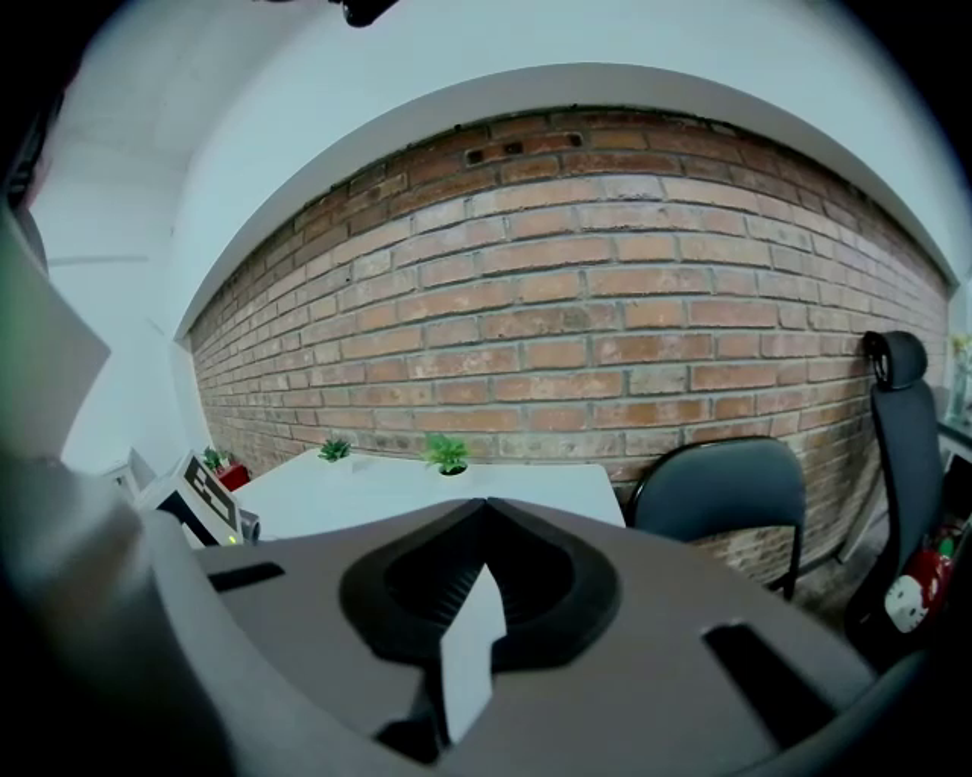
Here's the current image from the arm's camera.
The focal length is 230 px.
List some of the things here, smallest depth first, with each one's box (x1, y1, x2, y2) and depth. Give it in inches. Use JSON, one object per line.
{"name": "small green potted plant", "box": [424, 434, 469, 478], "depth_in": 14.3}
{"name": "small green potted plant", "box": [319, 437, 351, 469], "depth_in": 16.7}

